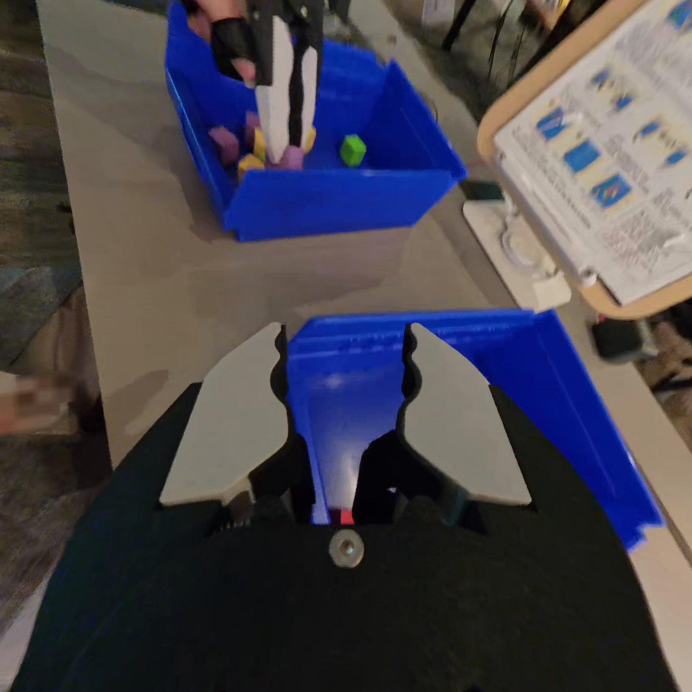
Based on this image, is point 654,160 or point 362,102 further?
point 362,102

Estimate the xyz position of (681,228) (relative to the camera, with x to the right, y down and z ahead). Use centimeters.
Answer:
(37.9, -13.3, 33.3)

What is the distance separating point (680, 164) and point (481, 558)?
50.9cm

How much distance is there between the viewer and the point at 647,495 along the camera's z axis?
10.32 inches

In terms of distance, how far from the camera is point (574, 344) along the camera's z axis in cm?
49.3

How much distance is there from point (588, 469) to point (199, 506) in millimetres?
381

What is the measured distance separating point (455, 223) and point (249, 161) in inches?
13.23

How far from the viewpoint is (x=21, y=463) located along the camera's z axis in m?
0.276

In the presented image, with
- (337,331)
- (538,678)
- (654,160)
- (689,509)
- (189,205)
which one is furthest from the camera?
(689,509)

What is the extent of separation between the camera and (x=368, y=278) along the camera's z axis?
37.6 centimetres

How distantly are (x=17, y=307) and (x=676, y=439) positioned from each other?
95.8 cm

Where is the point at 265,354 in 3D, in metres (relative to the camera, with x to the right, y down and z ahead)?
(-0.028, 0.003, 0.104)

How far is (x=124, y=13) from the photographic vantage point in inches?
15.52

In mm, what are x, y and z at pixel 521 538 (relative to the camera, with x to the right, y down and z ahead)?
(33, 36, 55)

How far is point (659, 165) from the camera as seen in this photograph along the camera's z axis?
337 millimetres

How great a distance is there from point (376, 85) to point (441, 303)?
0.330 metres

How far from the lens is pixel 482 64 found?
10.290 ft

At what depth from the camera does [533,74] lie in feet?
1.275

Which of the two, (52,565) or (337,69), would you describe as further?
(337,69)

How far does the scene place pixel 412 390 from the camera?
96 mm

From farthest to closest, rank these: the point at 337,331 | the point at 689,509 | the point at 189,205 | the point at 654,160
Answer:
the point at 689,509 → the point at 654,160 → the point at 189,205 → the point at 337,331

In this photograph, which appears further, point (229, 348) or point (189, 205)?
point (189, 205)

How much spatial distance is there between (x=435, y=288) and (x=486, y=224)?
21.5cm
